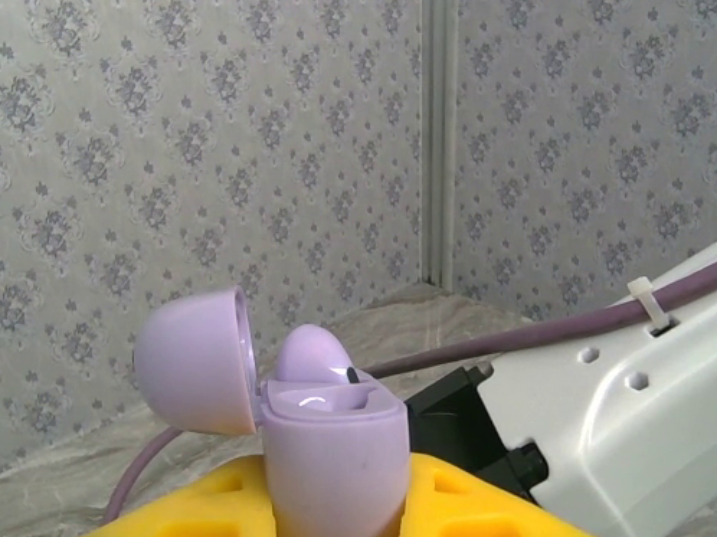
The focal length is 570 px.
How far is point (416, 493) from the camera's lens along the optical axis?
0.075m

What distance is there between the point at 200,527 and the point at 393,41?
86.8 centimetres

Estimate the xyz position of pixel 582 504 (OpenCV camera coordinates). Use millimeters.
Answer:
(63, 67, 161)

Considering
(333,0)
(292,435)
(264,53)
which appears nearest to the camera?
(292,435)

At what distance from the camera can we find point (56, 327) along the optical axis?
595mm

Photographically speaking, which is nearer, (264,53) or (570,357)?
(570,357)

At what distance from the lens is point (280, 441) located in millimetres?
72

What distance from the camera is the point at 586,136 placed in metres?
0.785

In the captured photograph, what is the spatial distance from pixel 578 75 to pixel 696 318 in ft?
2.259

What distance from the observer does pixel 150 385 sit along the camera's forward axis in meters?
0.076

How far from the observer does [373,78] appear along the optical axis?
33.03 inches

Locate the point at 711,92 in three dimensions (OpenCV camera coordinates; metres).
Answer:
(0.404, -0.201, 0.670)

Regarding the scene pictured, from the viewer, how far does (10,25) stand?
0.507 meters

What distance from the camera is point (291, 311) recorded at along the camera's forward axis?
0.830 meters

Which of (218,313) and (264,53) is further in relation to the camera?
(264,53)

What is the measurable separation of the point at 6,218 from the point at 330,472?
0.586 meters

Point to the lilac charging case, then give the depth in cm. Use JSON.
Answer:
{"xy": [334, 477], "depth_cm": 7.0}

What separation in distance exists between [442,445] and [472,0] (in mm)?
811
